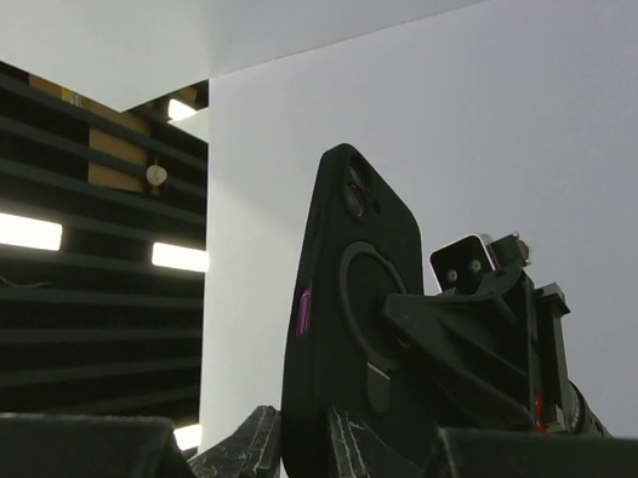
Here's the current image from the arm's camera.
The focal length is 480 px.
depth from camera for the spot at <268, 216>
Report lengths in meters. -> Around 0.600 m
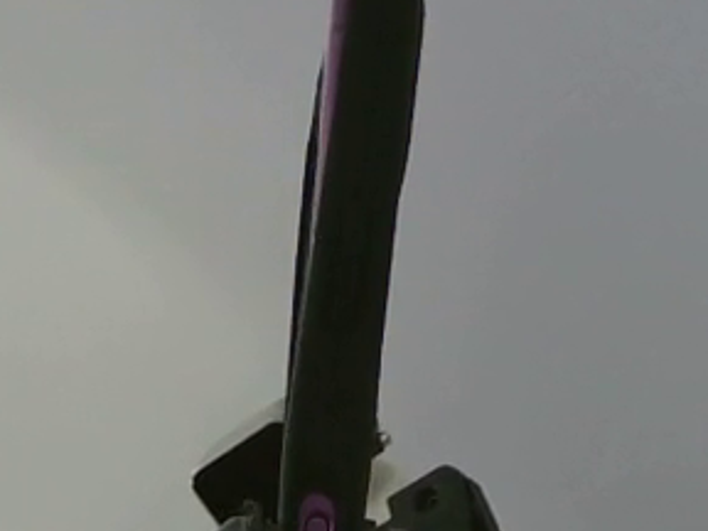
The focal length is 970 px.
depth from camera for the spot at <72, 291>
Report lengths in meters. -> Around 0.585 m
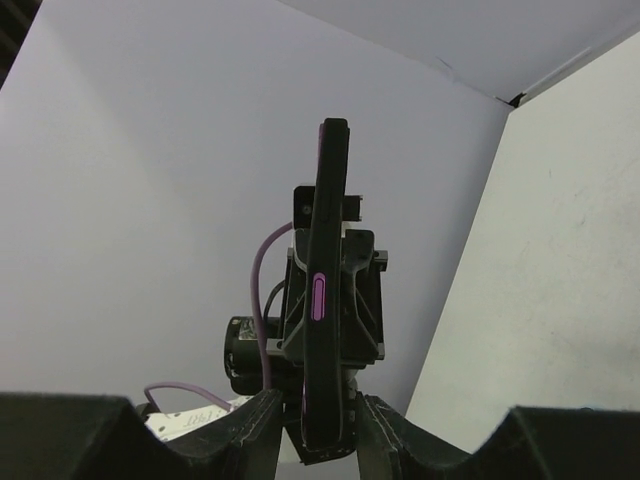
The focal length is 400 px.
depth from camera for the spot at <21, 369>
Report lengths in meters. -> Around 0.577 m
